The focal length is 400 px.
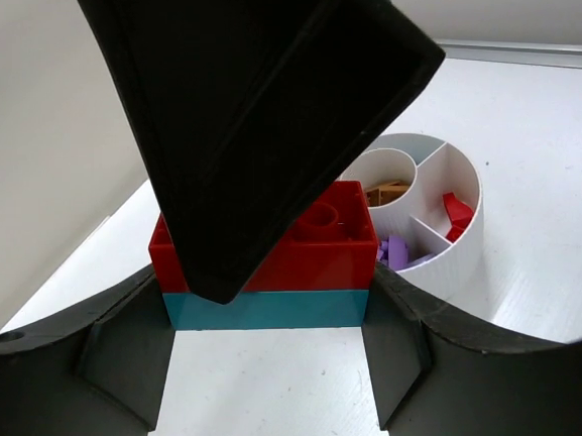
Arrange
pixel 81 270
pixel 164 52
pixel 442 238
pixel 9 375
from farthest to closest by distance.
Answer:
pixel 81 270 > pixel 442 238 > pixel 164 52 > pixel 9 375

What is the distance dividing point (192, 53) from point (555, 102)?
0.486 m

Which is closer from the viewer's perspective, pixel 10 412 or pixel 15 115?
pixel 10 412

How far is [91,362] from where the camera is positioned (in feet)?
0.254

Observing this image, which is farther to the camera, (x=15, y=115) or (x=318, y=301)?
(x=15, y=115)

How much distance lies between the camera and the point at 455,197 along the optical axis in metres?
0.367

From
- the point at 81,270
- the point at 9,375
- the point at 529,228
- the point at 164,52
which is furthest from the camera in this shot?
the point at 81,270

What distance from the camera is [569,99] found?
0.433 m

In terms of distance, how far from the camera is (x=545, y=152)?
0.405 meters

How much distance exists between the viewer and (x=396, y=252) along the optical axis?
0.300 m

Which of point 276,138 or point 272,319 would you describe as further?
point 272,319

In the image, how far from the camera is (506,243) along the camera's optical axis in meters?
0.365

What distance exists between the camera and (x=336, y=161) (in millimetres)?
88

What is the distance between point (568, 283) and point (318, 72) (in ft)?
1.127

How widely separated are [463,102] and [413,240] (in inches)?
10.26

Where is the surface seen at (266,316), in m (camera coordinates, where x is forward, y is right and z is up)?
(0.126, -0.008, -0.031)

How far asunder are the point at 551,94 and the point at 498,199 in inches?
6.18

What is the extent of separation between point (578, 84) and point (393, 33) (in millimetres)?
488

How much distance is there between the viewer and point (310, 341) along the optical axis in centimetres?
38.2

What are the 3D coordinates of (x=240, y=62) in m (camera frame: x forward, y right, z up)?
(0.077, -0.010, 0.031)

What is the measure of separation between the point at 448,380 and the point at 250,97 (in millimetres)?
64

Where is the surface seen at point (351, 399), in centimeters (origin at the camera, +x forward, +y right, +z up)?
(33.6, 5.2, -15.5)

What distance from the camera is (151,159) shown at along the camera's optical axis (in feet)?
0.280
